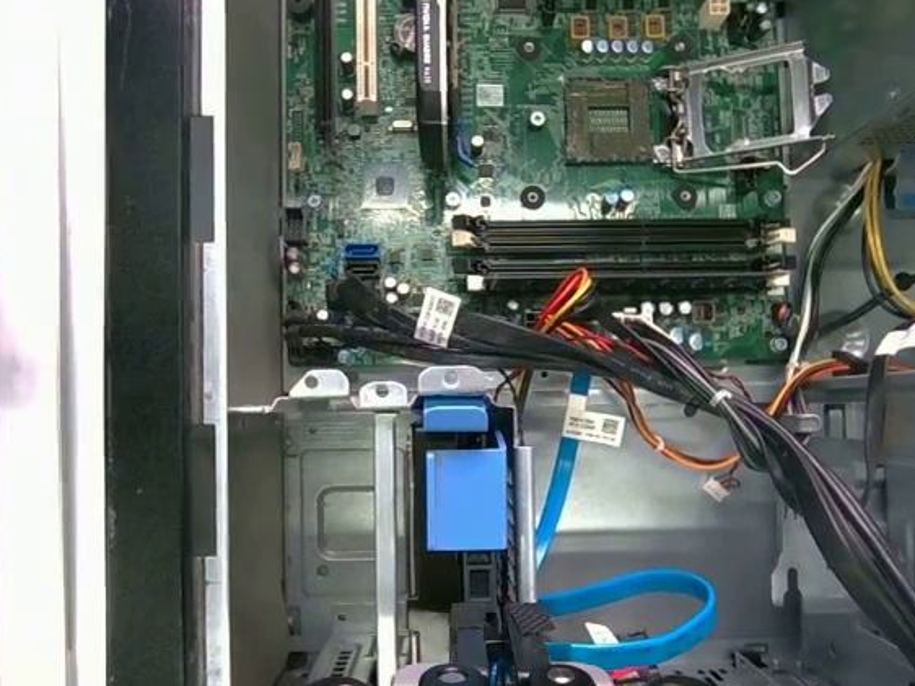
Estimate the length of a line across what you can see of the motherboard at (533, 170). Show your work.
True size: about 24.2 cm
Edge pixels: (284, 167), (784, 175)
Size in pixels = sqrt((784 - 284)^2 + (175 - 167)^2) = 500 px
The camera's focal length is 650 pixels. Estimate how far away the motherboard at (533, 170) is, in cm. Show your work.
Distance = focal length * true size / size in pixels = 650 * 24.2 / 500 = 31.5 cm
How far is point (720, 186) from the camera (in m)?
0.315
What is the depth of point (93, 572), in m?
0.321
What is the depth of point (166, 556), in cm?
15.0
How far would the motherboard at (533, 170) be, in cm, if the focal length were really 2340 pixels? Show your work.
Distance = focal length * true size / size in pixels = 2340 * 24.2 / 500 = 113.3 cm
